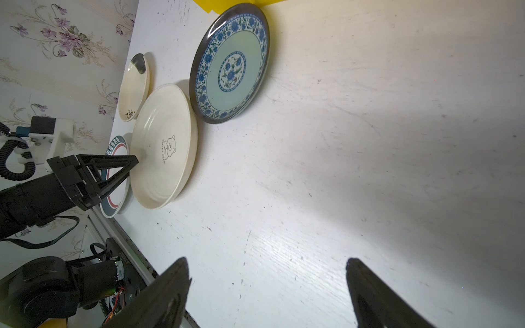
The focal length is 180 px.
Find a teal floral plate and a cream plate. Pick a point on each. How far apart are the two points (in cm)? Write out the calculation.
Teal floral plate: at (230, 60), depth ≈ 26.0 cm
Cream plate: at (165, 131), depth ≈ 35.1 cm
Gap across the image ≈ 16.3 cm
Depth gap = 35.1 - 26.0 = 9.1 cm
Straight-line distance = sqrt(gap across the image^2 + depth gap^2) = sqrt(16.3^2 + 9.1^2) = 18.7 cm
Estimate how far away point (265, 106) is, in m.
0.22
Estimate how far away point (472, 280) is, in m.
0.11
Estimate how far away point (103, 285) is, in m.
0.34
